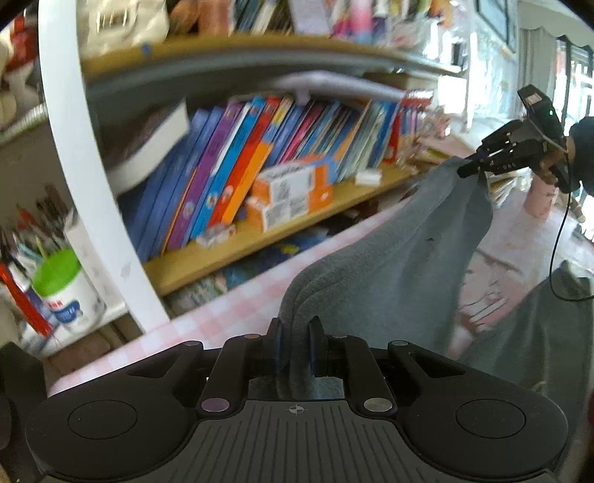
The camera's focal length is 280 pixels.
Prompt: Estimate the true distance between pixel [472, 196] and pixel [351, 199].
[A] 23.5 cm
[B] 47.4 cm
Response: A

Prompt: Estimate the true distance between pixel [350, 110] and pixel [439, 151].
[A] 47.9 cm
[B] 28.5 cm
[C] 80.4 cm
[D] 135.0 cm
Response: B

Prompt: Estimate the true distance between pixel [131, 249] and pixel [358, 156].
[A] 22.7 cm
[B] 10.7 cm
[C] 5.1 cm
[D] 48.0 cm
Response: D

